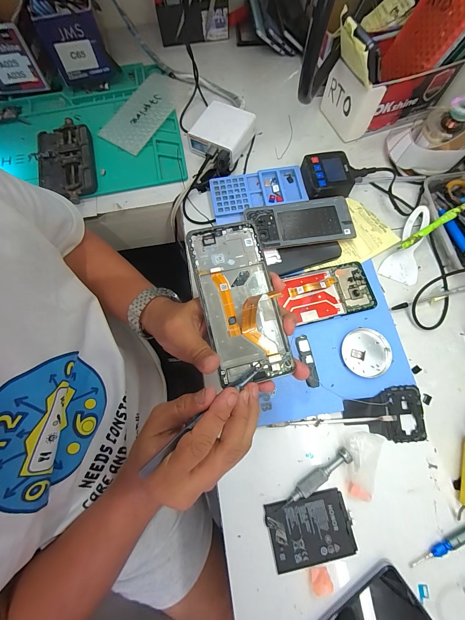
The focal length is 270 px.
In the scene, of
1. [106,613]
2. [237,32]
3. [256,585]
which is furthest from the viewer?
[106,613]

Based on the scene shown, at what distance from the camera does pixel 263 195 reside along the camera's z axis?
1.449ft

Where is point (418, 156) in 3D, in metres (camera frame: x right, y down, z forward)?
(0.290, -0.239, 0.426)

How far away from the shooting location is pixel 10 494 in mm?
229

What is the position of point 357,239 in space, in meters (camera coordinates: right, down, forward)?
(0.192, -0.108, 0.418)

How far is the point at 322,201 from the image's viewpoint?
0.421 metres

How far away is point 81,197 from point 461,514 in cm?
68.7

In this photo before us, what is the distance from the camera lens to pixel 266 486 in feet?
1.086

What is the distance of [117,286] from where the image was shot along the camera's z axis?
1.147ft

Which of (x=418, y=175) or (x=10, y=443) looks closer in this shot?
(x=10, y=443)

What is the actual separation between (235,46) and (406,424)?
77.8 centimetres

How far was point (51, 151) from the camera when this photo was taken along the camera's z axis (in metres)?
0.473

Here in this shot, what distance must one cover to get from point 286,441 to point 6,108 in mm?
776

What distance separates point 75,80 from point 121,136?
0.560ft

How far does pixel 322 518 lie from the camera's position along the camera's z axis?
0.315 m

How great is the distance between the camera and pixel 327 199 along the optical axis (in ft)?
1.381

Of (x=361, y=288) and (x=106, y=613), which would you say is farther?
(x=106, y=613)

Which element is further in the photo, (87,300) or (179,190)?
(179,190)

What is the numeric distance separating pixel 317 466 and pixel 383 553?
109 mm

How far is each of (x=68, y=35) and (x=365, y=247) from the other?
0.616 meters

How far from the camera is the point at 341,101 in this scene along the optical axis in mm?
460

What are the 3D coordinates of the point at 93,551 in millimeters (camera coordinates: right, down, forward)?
(-136, 237, 268)

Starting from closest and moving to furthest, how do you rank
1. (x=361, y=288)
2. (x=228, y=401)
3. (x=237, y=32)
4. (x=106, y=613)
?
(x=228, y=401), (x=361, y=288), (x=237, y=32), (x=106, y=613)
